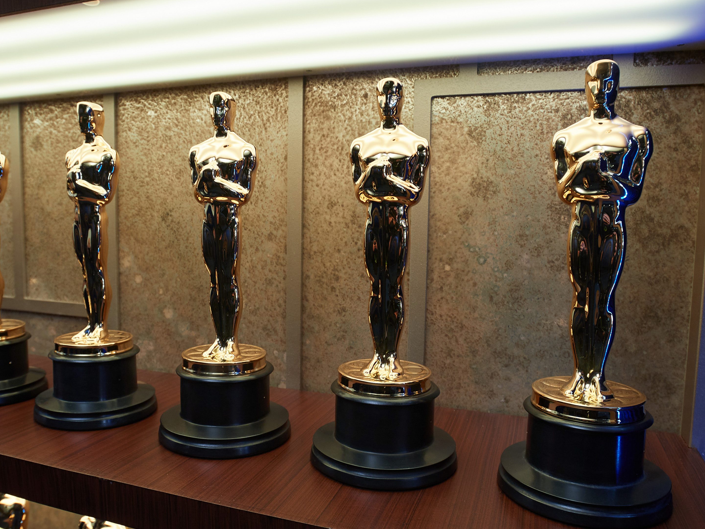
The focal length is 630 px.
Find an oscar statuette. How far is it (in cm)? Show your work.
Position in the image: (586, 403)
Edge pixels: (586, 527), (604, 60)
Size in the image = √((604 - 586)² + (527 - 60)²) = 467 px
Real size ≈ 34.7 cm
Distance from the camera = focal length · real size / size in the image = 630 · 34.7 / 467 = 46.8 cm
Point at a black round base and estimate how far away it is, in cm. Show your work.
Position in the image: (586, 496)
Edge pixels: (498, 481), (672, 510)
Size in the image = √((672 - 498)² + (510 - 481)²) = 176 px
Real size ≈ 12.9 cm
Distance from the camera = focal length · real size / size in the image = 630 · 12.9 / 176 = 46.2 cm
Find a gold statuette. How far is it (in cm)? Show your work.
Position in the image: (595, 245)
Edge pixels: (586, 417), (607, 60)
Size in the image = √((607 - 586)² + (417 - 60)²) = 358 px
Real size ≈ 26.8 cm
Distance from the camera = focal length · real size / size in the image = 630 · 26.8 / 358 = 47.2 cm
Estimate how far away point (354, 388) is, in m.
0.522
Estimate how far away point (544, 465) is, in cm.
48.3
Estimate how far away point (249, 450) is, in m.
0.564
